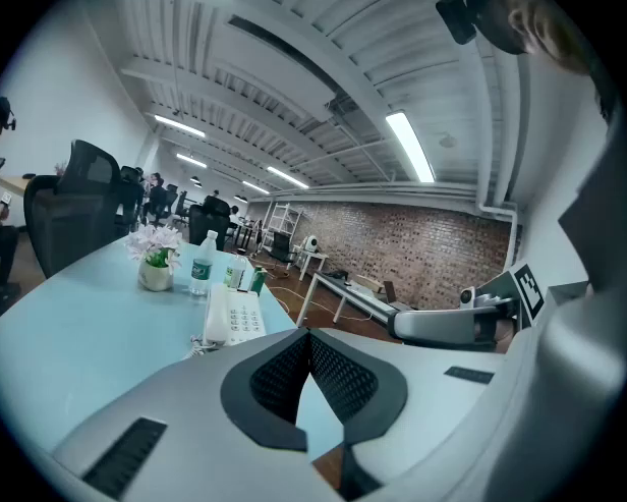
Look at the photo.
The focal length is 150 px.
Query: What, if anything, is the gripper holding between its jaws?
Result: Nothing
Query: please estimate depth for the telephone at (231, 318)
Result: approximately 0.36 m
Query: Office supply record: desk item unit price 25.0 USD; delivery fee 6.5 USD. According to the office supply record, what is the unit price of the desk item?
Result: 25.0 USD
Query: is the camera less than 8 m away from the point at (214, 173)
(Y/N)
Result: Y
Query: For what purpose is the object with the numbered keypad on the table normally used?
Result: Making and receiving calls
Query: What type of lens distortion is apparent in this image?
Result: Wide-angle fisheye distortion
